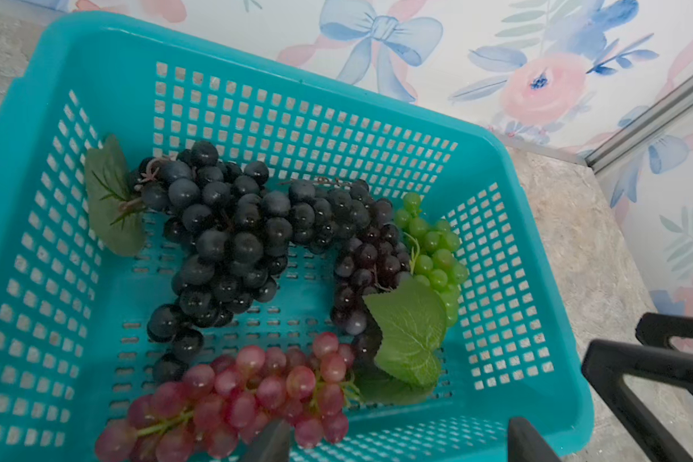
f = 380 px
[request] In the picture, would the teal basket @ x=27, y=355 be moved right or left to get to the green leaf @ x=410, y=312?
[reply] Right.
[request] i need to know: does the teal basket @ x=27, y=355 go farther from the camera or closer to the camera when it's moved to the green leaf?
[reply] Farther.
